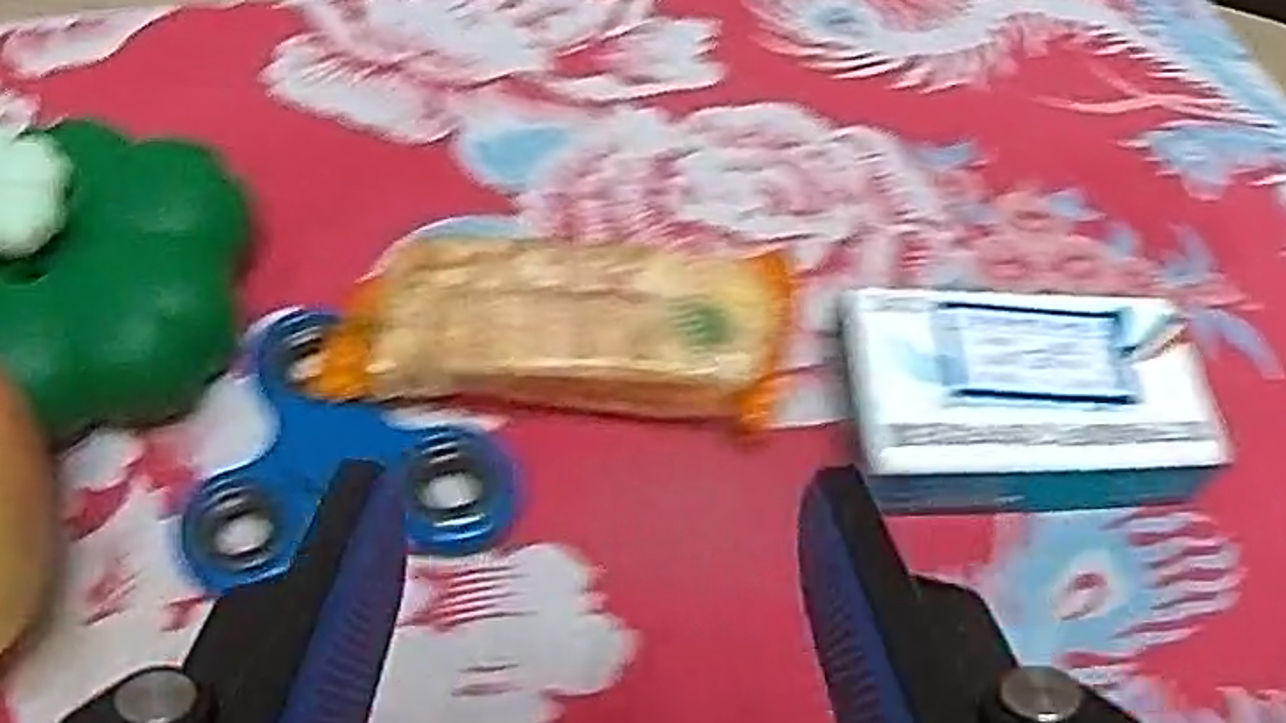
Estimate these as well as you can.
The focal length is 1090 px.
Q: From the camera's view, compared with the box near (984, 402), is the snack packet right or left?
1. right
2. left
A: 2
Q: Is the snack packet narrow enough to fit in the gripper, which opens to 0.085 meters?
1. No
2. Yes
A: 2
